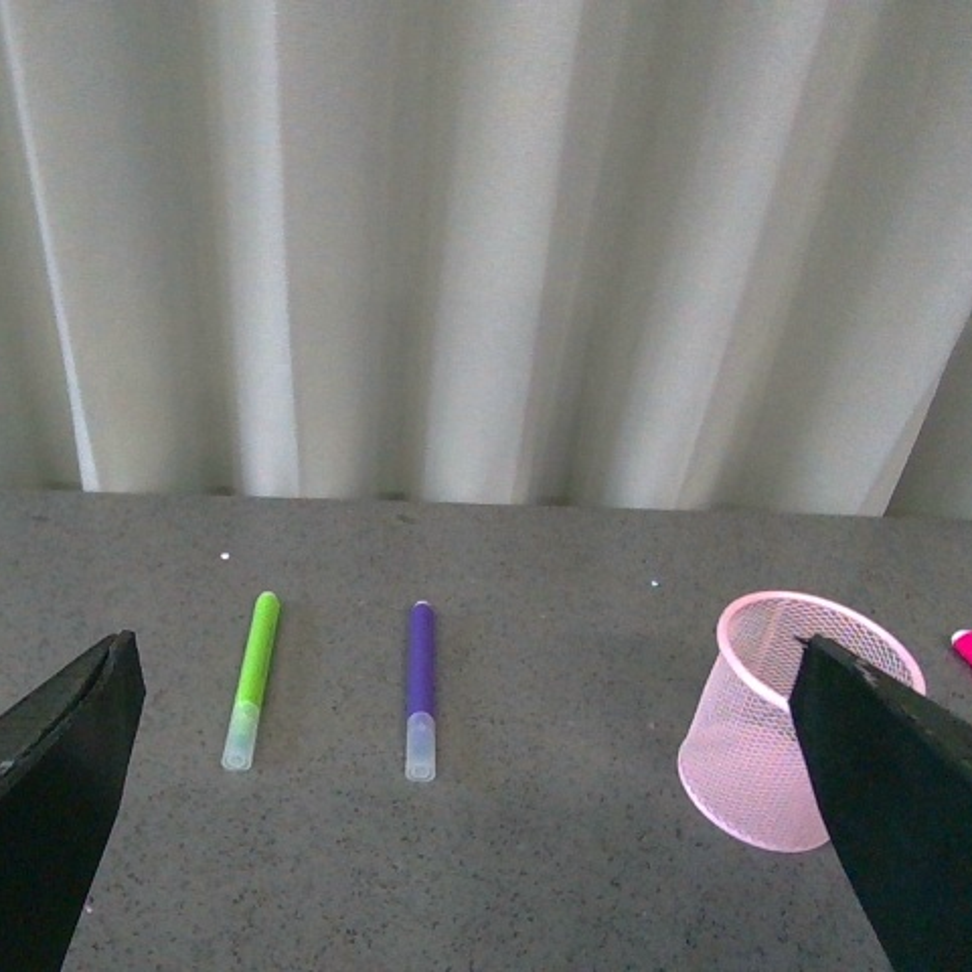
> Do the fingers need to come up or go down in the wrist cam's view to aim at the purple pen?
down
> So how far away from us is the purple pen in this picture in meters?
0.467 m
